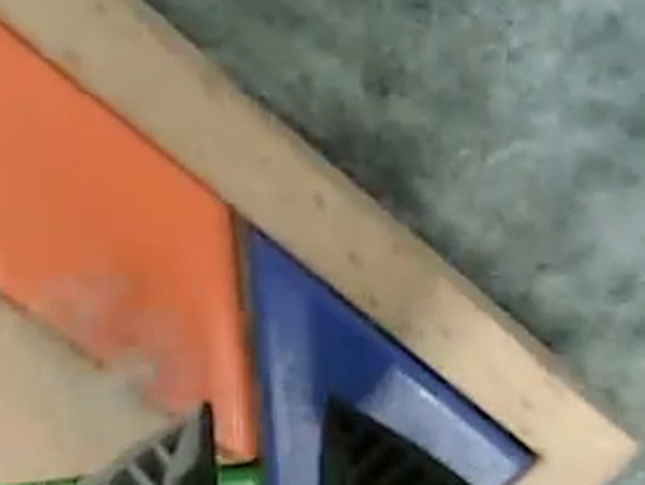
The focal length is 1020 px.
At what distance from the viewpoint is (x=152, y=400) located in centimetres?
12.6

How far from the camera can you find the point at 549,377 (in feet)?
0.41

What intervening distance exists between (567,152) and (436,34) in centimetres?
2.0

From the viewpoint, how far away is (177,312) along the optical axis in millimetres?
121

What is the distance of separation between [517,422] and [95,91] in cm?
6.5

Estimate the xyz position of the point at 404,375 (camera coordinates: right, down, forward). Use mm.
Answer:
(10, 17, 126)

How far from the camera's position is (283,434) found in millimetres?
129

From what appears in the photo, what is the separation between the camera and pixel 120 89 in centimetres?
11.0

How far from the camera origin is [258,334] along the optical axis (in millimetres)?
123

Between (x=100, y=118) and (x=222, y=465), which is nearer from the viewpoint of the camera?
(x=100, y=118)

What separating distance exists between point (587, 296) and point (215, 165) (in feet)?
0.16

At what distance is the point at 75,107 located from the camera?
0.361 ft

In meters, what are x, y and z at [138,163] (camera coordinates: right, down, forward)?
(-0.020, -0.009, 0.113)

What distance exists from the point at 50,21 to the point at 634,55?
62 mm

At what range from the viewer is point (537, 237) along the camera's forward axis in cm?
12.0

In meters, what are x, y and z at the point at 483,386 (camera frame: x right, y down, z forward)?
(0.020, 0.018, 0.126)

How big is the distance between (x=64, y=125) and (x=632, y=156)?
63mm

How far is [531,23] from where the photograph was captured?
0.363 ft

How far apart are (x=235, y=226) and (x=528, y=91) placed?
0.118ft
